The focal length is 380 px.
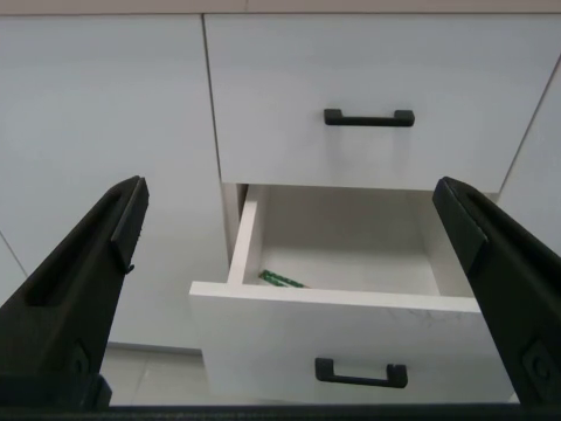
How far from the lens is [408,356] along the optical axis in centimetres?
42.7

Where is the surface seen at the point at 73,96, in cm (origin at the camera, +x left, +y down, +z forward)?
(25.7, -14.1, 47.1)

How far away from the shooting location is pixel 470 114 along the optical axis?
0.46m

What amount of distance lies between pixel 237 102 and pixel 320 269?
1.044 feet

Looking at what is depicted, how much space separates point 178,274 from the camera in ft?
2.13

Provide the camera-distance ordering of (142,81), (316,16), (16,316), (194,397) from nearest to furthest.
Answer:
1. (16,316)
2. (316,16)
3. (142,81)
4. (194,397)

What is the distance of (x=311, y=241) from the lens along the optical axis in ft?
2.30

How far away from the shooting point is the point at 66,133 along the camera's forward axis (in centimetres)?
50.4

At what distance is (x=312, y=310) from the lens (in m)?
0.39

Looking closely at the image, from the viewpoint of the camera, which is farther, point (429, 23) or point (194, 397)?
point (194, 397)

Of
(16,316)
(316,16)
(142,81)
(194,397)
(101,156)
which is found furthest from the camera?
(194,397)

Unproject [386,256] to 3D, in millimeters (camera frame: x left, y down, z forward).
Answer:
(-182, 81, 676)

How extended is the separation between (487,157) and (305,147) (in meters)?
0.23

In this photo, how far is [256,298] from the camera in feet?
1.27

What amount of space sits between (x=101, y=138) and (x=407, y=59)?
38.9cm

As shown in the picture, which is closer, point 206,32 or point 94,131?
point 206,32

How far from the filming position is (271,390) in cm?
48.7

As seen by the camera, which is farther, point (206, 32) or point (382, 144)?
point (382, 144)

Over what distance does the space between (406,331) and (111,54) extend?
445 millimetres

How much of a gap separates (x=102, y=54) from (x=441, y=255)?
55.3cm

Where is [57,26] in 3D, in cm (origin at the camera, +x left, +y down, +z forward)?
(24.6, -20.3, 42.0)

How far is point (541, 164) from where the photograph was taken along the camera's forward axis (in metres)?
0.50

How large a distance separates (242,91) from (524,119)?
0.33 meters
